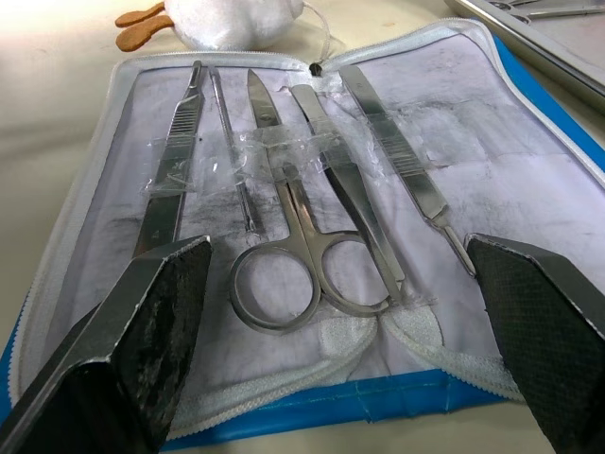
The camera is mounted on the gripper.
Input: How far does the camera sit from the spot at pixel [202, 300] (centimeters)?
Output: 8.9
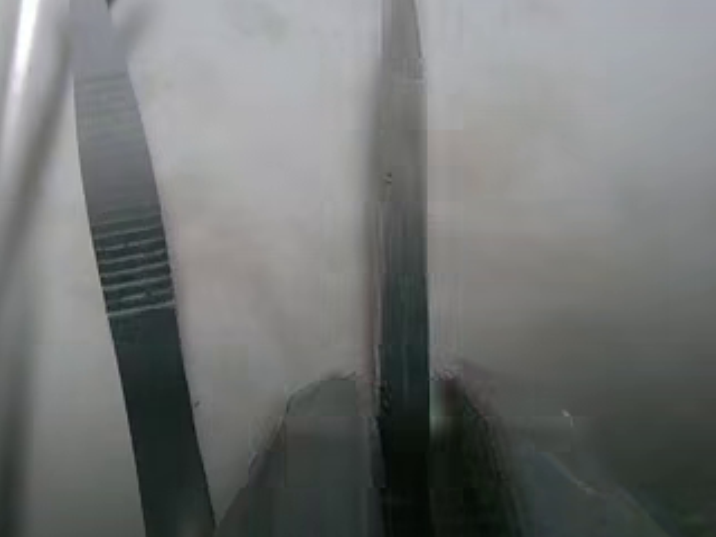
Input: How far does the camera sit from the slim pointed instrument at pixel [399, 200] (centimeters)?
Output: 11.9
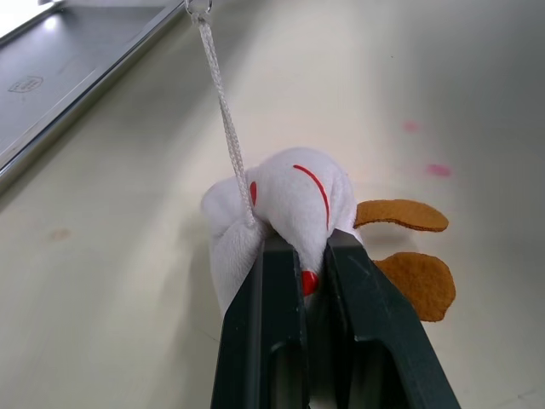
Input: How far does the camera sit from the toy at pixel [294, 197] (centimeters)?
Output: 8.5
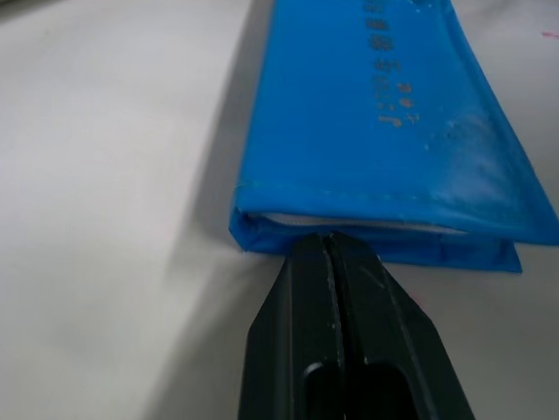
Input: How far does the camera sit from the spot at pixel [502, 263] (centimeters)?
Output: 10.4
